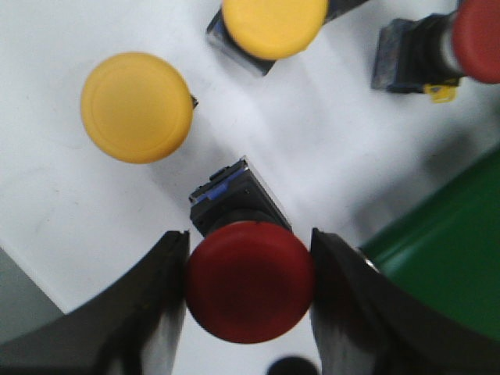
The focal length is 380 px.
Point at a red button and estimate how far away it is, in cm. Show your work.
Pixel: (251, 271)
Endpoints: (186, 282), (314, 282)
Span in pixels = 314 - 186 = 128 px
Real span ~ 3.8 cm
Depth = focal length * real span / span in pixels = 380 * 3.8 / 128 = 11.3 cm
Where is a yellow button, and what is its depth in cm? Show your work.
Pixel: (136, 97)
Endpoints: (81, 107), (192, 107)
Span in pixels = 192 - 81 = 111 px
Real span ~ 3.8 cm
Depth = focal length * real span / span in pixels = 380 * 3.8 / 111 = 13.0 cm
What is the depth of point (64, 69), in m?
0.197
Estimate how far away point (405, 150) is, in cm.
23.6
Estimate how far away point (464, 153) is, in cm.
24.2
